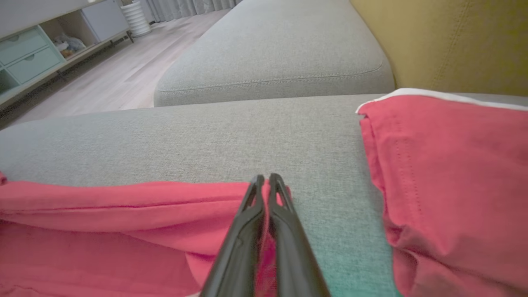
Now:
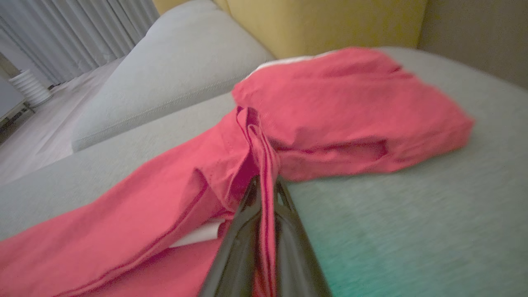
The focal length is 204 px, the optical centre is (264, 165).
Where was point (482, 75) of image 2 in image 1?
out of view
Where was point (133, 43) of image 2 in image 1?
[234, 2]
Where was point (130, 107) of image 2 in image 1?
[218, 74]
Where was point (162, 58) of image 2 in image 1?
[263, 28]
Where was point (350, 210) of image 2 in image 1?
out of view
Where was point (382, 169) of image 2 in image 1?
out of view
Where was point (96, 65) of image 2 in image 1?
[195, 12]
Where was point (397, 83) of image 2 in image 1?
out of view
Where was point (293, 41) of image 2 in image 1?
[430, 54]
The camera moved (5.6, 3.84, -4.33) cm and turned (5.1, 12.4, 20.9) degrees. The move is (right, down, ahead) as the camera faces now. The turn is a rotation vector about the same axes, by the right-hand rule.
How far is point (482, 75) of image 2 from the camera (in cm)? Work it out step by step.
In image 1: out of view, so can't triangulate
Depth ~ 21.1 cm
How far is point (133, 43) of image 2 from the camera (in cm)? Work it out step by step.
In image 1: (234, 2)
Lens distortion: small
Without the rotation = (234, 2) rotated by (-5.1, -12.4, -20.9) degrees = (135, 47)
Disparity in y = 47 - 43 = 4 px, too small to triangulate
Depth ~ 285.2 cm
